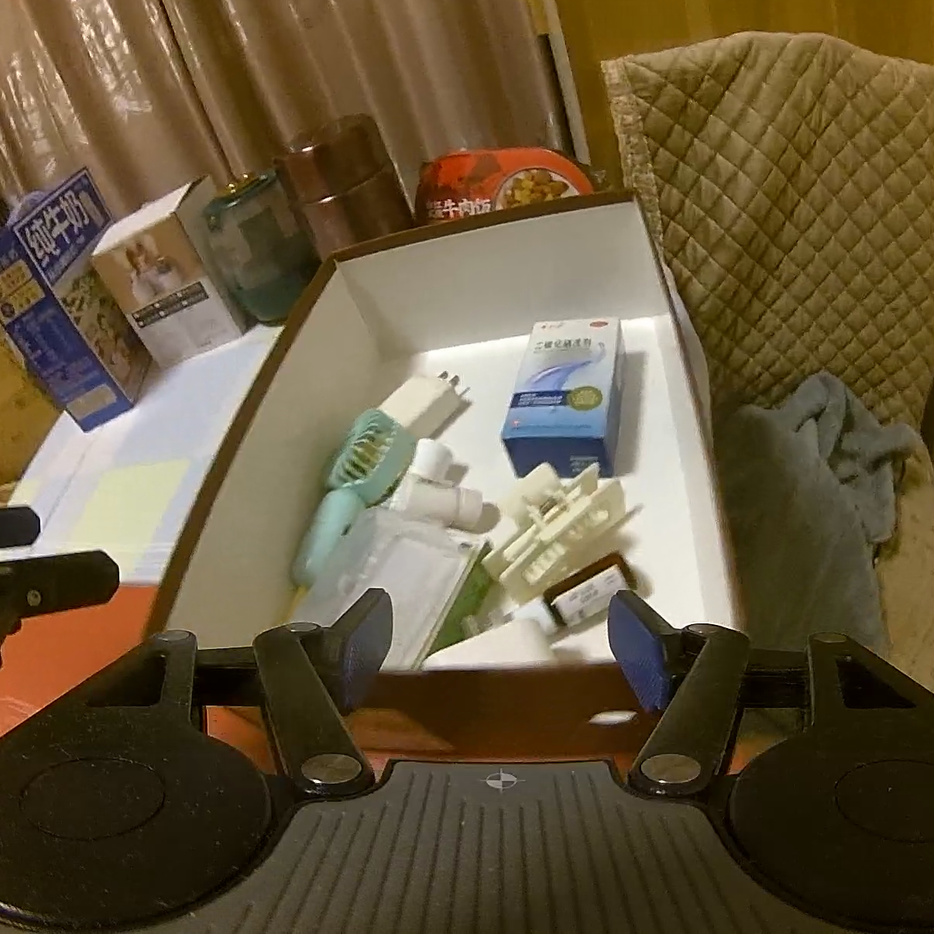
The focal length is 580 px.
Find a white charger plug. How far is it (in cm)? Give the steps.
Position in the image: (425, 400)
Edge pixels: (403, 383), (443, 424)
Size in the image = sqrt((443 - 403)^2 + (424 - 383)^2) = 57 px
Physical size ≈ 4.4 cm
Depth = focal length * physical size / size in the image = 580 * 4.4 / 57 = 44.8 cm
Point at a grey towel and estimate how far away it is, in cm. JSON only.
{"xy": [812, 470], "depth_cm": 52.2}
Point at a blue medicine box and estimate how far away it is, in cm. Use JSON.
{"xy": [568, 400], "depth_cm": 35.9}
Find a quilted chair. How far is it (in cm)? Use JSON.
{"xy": [797, 222], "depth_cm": 52.3}
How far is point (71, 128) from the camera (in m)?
1.170
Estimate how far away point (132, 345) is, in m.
0.622
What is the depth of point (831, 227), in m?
0.519
